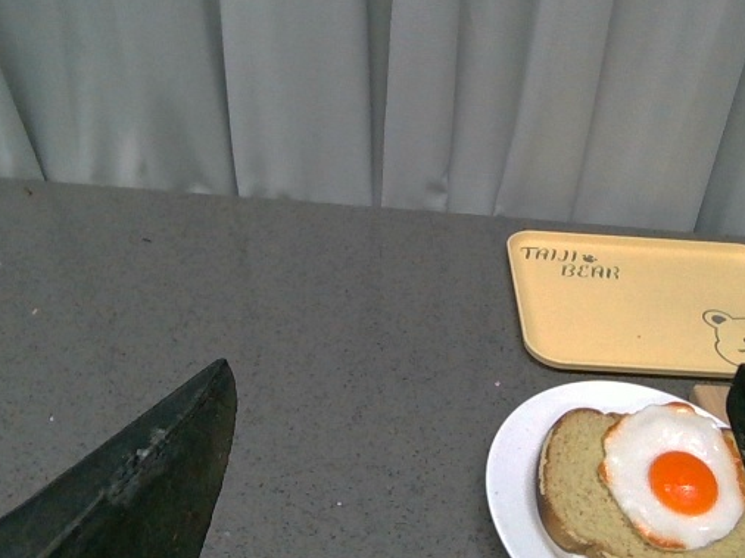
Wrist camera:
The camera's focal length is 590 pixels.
how far is the plate @ x=520, y=479 in front of gripper along the direction its pointing
I need it in cm. Number only.
=> 19
wrist cam: the plate @ x=520, y=479 above or below the jaws' center line, how far
I need it in cm. Number only. Use signs: + is up.
=> -25
Is the plate @ x=520, y=479 to the gripper's left or to its right?
=> right
